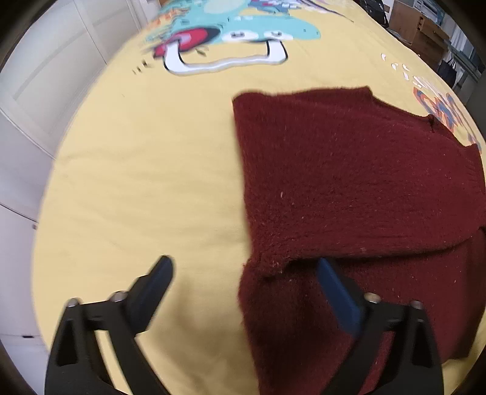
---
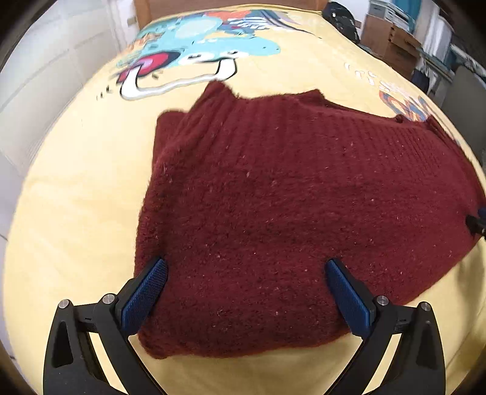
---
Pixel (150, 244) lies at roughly 10.2 cm from the camera.
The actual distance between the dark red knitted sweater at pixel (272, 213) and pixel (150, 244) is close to 7.8 cm.
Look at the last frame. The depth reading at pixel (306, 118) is 15.6 cm.
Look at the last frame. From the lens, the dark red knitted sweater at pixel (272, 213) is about 11.2 cm away.
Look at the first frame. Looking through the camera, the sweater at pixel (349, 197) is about 13.4 cm away.
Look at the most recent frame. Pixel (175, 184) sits 11.8 cm from the camera.
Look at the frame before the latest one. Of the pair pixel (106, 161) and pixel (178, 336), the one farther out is pixel (106, 161).
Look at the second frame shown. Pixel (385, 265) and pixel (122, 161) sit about 25.7 cm from each other.
